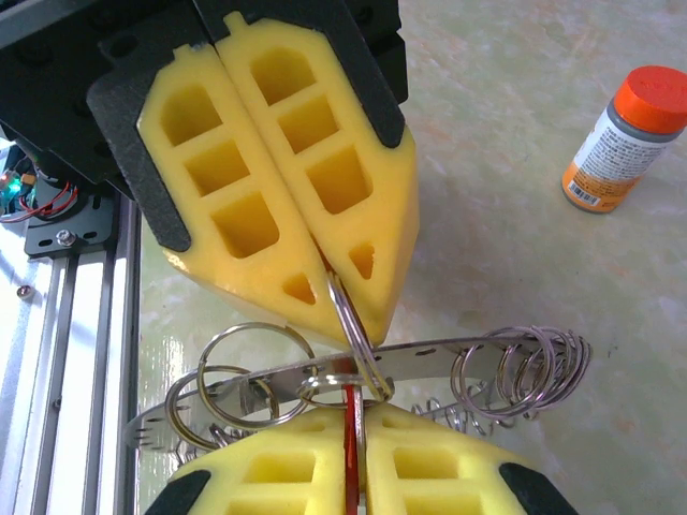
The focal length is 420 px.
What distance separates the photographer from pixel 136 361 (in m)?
0.298

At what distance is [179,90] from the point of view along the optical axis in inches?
3.10

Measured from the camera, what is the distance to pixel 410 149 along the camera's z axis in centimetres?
7.8

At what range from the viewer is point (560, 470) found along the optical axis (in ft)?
0.851

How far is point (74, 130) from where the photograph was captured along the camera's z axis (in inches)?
3.94

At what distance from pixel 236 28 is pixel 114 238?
12.56 inches

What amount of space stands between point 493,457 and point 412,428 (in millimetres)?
15

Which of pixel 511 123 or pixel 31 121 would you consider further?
pixel 511 123

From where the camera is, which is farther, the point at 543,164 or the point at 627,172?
the point at 543,164

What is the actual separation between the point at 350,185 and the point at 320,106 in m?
0.016

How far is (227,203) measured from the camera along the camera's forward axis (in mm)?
76

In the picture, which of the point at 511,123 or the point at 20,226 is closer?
the point at 20,226

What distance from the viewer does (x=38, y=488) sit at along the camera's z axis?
0.257 metres

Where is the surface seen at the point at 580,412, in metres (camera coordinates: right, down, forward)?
(0.157, 0.103, 0.277)

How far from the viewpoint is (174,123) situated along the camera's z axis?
81 mm

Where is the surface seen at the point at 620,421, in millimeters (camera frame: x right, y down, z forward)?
(182, 108, 275)

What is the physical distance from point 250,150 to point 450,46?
493mm

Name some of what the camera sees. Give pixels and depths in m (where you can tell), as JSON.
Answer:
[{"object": "red-tagged key", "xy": [350, 435], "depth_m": 0.076}, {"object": "split ring", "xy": [347, 318]}, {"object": "keyring", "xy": [458, 378]}]
